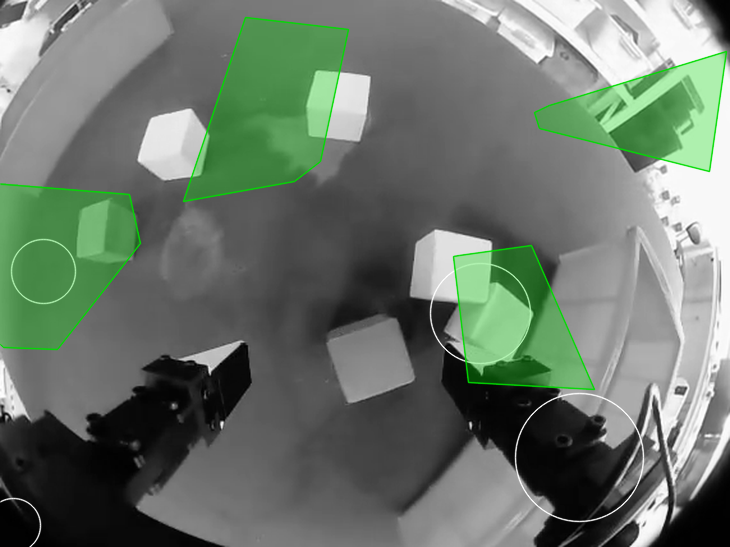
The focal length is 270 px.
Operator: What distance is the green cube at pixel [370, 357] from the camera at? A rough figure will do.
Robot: 4 inches
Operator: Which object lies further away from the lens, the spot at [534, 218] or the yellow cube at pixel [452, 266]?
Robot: the spot at [534, 218]
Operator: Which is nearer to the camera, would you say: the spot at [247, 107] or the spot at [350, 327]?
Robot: the spot at [350, 327]
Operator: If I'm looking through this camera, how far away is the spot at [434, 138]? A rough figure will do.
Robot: 6 inches
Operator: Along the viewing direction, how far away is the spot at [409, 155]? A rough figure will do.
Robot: 6 inches
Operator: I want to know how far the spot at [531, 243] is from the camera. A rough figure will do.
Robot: 6 inches
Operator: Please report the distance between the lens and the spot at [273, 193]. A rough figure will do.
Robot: 5 inches
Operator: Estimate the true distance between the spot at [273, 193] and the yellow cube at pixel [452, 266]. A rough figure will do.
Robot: 4 inches
